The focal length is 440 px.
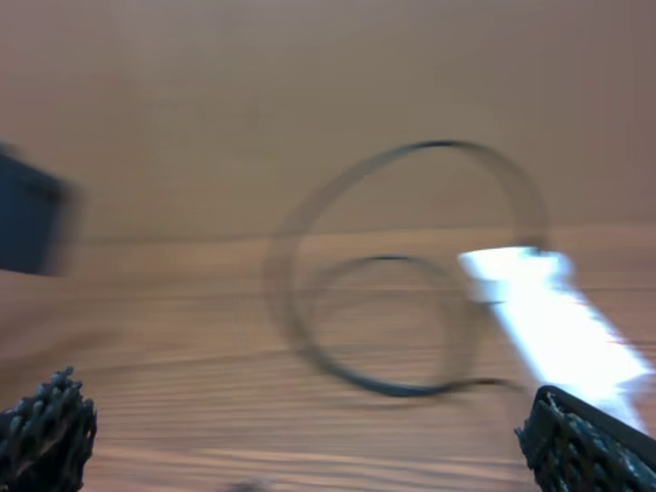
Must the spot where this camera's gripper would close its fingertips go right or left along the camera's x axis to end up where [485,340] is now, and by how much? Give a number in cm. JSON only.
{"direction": "right", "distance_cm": 14.2}

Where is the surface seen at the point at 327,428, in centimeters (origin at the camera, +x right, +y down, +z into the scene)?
(-0.1, 13.2, 32.2)

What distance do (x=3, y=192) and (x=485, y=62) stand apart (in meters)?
0.50

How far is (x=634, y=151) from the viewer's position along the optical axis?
54.9 centimetres

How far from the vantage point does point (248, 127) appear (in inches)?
23.11

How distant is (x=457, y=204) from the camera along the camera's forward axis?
0.60 meters

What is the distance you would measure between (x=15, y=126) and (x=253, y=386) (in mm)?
549

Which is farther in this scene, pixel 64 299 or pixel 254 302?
pixel 64 299

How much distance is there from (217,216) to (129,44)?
252mm

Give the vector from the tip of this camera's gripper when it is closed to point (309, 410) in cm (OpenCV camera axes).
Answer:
(-1.1, 9.2, 24.4)

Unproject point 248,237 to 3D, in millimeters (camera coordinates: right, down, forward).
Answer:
(-118, -13, 650)

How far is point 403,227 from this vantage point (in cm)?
62.7

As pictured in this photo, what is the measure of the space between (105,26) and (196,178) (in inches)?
8.59

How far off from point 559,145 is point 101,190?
0.64 meters

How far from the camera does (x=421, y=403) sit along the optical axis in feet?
1.10

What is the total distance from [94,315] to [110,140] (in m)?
0.26

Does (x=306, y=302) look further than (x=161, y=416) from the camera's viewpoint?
Yes

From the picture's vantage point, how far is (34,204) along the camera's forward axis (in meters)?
0.31

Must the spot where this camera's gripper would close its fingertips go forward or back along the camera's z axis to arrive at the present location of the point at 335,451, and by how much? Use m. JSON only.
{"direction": "forward", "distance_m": 0.209}

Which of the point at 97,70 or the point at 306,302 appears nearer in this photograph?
the point at 306,302

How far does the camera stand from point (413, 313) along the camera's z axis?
441 mm

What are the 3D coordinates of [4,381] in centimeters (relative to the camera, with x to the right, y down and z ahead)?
(-29.8, 12.6, 39.8)

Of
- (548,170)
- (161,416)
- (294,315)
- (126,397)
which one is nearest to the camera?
(161,416)

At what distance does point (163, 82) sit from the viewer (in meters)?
0.57

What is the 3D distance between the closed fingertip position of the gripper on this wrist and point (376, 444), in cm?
23.7

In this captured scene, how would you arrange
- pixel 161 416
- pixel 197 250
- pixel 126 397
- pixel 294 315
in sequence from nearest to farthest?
pixel 161 416 → pixel 126 397 → pixel 294 315 → pixel 197 250

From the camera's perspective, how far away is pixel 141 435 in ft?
1.08
